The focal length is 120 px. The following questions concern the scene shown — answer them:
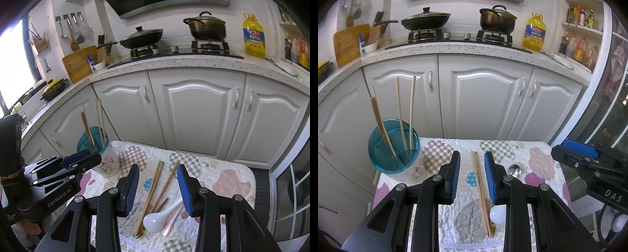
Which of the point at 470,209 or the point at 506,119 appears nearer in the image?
the point at 470,209

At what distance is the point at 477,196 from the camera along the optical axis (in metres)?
0.27

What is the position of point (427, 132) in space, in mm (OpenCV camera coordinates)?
(-301, 42, 772)

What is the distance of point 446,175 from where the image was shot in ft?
0.28

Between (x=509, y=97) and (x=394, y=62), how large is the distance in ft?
1.98

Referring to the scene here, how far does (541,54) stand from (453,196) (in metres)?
0.93

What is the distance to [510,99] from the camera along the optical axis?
61.7 cm

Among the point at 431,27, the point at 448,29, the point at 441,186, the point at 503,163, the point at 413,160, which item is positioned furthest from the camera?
the point at 448,29

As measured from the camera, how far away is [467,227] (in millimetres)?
207

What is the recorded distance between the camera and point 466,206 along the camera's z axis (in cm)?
24.5

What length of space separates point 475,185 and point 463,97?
1.413ft

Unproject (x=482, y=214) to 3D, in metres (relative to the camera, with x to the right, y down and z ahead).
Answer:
(0.024, 0.208, 0.232)

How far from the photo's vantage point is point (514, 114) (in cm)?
69.9

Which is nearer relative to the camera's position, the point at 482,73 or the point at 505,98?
the point at 482,73

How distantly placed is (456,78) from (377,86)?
446 mm

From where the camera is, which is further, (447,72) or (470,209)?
(447,72)

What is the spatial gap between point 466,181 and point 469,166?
45 millimetres

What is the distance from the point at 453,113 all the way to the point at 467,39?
1.311ft

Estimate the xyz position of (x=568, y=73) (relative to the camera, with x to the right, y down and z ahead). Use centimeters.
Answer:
(51.3, -28.5, 46.2)

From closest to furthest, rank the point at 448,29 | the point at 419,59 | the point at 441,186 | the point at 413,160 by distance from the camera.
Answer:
the point at 441,186 < the point at 413,160 < the point at 419,59 < the point at 448,29

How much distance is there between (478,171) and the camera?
1.029 feet

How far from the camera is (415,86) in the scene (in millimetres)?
531

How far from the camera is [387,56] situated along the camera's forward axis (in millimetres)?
375
